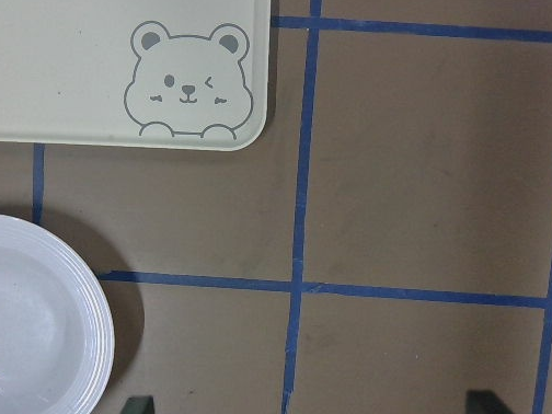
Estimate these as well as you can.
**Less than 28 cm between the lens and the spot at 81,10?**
No

